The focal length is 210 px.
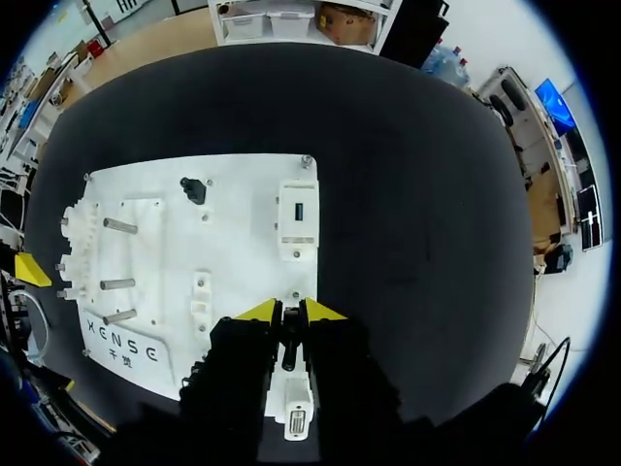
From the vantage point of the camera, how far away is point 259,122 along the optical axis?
0.182 m

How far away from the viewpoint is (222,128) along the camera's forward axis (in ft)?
0.586

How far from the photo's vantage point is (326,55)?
8.19 inches

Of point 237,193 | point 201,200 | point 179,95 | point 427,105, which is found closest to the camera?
point 201,200

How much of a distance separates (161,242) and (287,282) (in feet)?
0.375

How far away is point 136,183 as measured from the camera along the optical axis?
0.157 meters

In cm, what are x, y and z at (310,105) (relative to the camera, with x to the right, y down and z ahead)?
(1.2, -12.9, 19.0)

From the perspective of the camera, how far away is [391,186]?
18.5cm

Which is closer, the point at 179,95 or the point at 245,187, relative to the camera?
the point at 245,187

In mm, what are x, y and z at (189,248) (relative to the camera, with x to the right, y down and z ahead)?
(-90, 17, 151)

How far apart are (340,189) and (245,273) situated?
10.7cm

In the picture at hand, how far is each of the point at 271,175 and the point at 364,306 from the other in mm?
137

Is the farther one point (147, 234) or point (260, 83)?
point (260, 83)

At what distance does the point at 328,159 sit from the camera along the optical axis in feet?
0.601

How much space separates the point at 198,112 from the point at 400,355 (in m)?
0.334

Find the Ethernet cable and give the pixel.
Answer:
(288,348)

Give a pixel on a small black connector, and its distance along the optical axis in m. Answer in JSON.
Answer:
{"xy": [195, 189], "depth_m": 0.126}

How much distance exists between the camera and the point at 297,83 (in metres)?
0.194

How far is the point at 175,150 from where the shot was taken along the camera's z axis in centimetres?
17.2
